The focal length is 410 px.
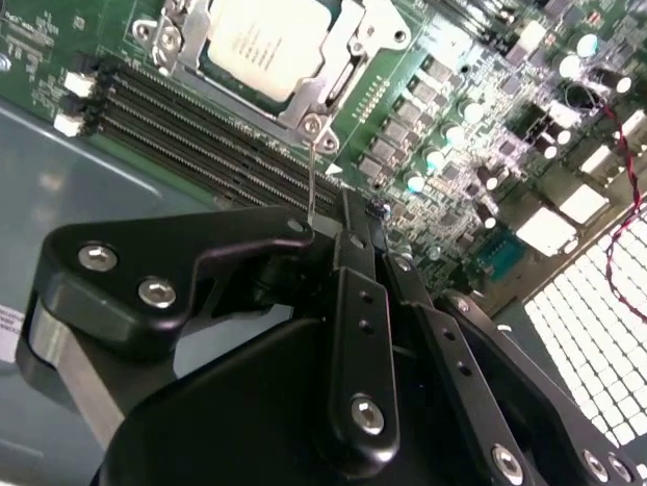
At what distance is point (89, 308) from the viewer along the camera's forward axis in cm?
6.6

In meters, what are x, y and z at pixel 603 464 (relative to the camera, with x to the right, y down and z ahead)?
(0.054, 0.043, 0.080)

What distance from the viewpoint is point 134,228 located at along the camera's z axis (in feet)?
0.268

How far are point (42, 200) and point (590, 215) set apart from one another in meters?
0.252

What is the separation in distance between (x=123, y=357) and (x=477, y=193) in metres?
0.183

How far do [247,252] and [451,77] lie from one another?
134mm

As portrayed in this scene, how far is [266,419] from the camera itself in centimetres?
6.4

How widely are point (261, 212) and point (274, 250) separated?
0.49 inches

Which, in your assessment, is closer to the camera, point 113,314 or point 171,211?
point 113,314

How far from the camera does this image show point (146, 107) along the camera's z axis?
0.190 m

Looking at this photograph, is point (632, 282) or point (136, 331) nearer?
point (136, 331)

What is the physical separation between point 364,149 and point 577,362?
12.8 centimetres

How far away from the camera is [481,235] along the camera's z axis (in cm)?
22.1

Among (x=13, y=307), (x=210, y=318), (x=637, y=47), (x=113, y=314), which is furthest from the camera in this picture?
(x=13, y=307)

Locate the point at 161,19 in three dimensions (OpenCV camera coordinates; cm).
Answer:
(-6.7, -9.2, 16.7)

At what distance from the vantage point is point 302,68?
0.569ft

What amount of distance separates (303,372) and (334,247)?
47 millimetres

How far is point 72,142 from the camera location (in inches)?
7.78

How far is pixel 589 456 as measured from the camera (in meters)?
0.079

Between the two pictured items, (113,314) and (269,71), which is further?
(269,71)

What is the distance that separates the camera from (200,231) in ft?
0.296

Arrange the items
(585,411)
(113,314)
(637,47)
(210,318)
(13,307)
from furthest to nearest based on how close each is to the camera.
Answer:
(13,307) > (637,47) > (585,411) > (210,318) > (113,314)

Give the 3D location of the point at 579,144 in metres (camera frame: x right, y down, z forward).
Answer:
(0.120, -0.046, 0.190)
